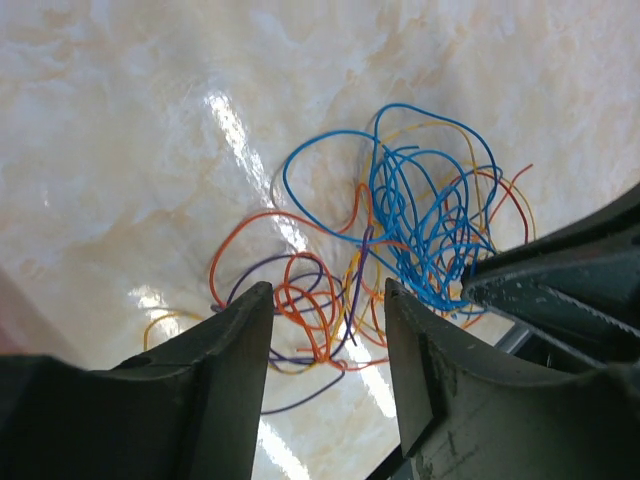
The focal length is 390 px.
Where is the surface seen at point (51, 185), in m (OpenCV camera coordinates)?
(-0.114, -0.023, 0.161)

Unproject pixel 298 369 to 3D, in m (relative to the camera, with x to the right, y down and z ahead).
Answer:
(-0.017, 0.082, 0.247)

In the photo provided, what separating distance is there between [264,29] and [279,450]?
24.9cm

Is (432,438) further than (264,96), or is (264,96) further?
(264,96)

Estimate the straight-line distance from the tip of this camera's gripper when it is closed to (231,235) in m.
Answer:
0.079

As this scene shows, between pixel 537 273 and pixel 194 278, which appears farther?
pixel 194 278

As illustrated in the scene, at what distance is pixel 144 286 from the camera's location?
7.44 inches

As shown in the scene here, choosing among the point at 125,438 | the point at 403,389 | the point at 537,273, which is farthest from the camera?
the point at 537,273

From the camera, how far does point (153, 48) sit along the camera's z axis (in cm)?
17.0

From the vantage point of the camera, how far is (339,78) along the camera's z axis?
219 millimetres

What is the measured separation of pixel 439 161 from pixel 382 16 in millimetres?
99

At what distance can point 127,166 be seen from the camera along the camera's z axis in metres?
0.174

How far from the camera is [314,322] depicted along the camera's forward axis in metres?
0.245

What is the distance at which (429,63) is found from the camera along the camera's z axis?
9.78 inches

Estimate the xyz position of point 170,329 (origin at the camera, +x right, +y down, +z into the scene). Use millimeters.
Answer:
(-80, 46, 200)

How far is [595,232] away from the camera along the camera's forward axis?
7.12 inches

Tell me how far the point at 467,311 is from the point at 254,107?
0.762ft

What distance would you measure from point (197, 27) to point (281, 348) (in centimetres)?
17.6

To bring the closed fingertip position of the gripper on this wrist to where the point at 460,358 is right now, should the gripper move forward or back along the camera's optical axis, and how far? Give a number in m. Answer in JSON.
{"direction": "back", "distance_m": 0.074}

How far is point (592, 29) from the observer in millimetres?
329

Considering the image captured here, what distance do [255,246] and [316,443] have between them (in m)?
0.151

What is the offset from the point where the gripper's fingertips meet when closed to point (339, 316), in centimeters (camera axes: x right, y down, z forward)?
(0.8, 3.0, 10.5)

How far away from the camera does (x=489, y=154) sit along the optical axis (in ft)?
0.944

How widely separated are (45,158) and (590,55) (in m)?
0.408

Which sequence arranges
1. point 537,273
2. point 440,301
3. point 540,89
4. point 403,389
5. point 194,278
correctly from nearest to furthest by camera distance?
1. point 403,389
2. point 537,273
3. point 194,278
4. point 440,301
5. point 540,89

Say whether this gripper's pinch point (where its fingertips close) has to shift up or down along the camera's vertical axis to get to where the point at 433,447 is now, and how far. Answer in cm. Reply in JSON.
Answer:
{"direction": "down", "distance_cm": 2.2}

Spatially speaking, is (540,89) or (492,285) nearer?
(492,285)
